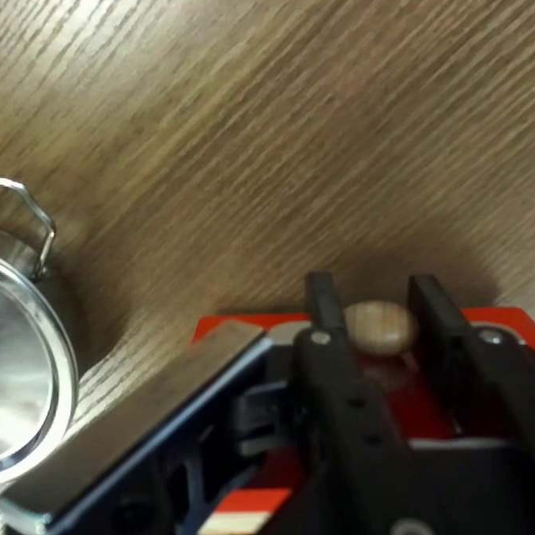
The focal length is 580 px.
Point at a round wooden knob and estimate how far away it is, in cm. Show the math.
Position in the image: (381, 322)
Edges: (348, 328), (417, 328)
Size in the image = 417 - 348 = 69 px
Real size ≈ 1.7 cm
Depth = focal length × real size / size in the image = 580 × 1.7 / 69 = 14.3 cm
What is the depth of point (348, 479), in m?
0.082
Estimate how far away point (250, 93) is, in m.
0.195
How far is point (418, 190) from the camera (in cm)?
20.1
